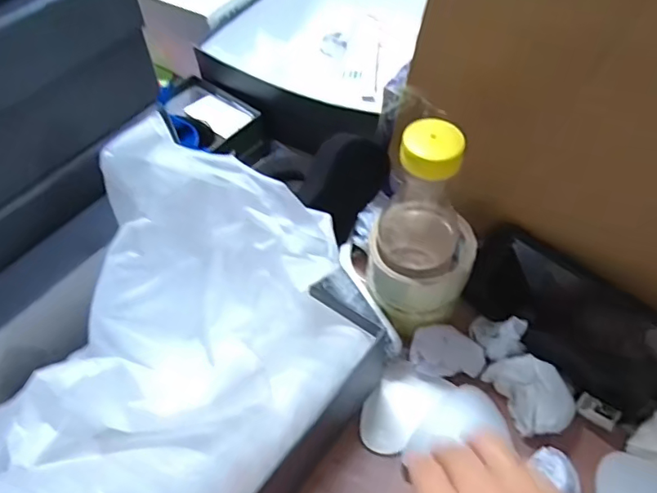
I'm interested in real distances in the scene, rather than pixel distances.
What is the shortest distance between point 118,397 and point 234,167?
141 mm

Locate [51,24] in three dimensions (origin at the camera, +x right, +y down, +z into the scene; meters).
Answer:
(-0.154, -0.124, 0.292)

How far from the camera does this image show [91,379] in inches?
10.41

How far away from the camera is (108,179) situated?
303 mm

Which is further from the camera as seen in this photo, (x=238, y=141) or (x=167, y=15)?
(x=167, y=15)

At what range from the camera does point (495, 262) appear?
50.3cm

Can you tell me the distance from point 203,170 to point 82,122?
9.8 centimetres

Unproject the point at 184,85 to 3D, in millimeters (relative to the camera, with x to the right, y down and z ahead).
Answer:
(-174, -194, 632)

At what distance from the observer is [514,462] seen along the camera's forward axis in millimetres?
258

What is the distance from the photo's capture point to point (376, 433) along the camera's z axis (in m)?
0.412

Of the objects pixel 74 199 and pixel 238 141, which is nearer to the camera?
pixel 74 199

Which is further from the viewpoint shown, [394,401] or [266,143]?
[266,143]

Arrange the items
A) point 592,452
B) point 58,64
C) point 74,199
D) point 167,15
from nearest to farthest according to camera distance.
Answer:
point 58,64
point 74,199
point 592,452
point 167,15

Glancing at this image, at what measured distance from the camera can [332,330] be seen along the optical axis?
0.384 m

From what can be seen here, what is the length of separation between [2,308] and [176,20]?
499mm

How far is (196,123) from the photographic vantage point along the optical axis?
576 mm

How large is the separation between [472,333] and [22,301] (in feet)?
1.124

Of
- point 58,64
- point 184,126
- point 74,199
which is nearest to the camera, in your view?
point 58,64

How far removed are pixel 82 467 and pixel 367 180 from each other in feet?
1.079

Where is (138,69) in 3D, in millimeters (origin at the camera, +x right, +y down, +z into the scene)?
(-128, -119, 353)

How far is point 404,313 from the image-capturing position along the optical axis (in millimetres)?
437

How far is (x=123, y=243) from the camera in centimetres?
30.5

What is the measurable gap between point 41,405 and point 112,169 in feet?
0.426
